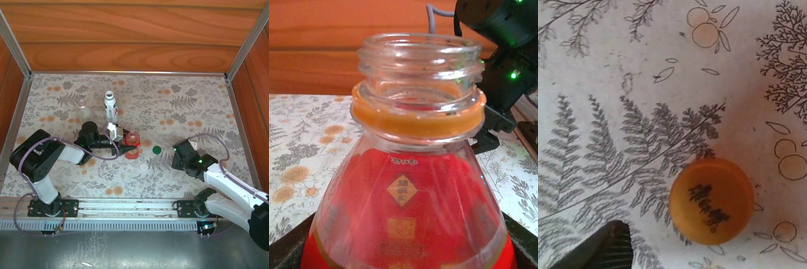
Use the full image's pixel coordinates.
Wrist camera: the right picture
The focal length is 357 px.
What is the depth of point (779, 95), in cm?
13.3
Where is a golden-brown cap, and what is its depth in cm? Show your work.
Location: (711, 201)
Edge pixels: (711, 158), (711, 244)
Span in pixels = 244 − 158 = 86 px
Actual span ≈ 3.0 cm
Distance from the camera = focal length × actual span / span in pixels = 357 × 3.0 / 86 = 12.5 cm
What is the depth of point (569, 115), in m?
0.139
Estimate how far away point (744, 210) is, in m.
0.122
